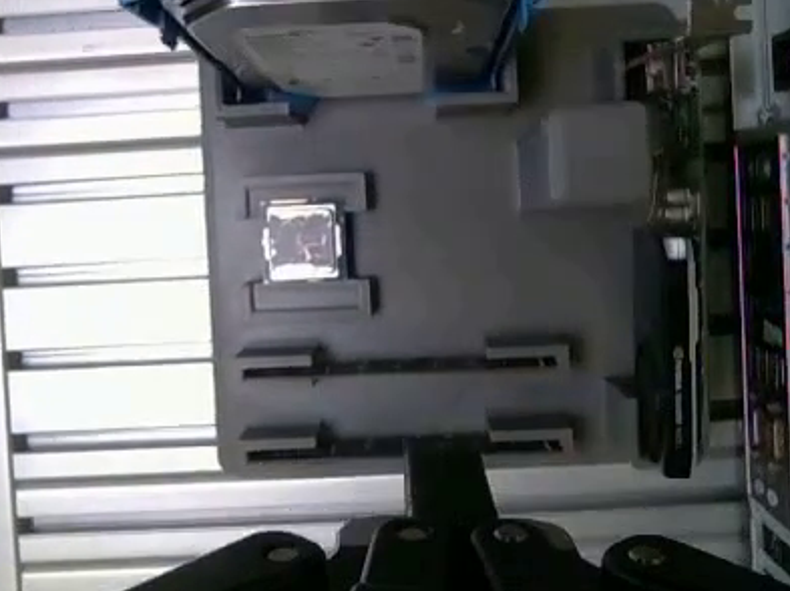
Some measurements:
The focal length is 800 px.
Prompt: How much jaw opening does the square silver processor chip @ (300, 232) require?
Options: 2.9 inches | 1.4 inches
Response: 1.4 inches

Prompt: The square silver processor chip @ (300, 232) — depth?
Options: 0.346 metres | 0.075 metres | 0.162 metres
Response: 0.346 metres

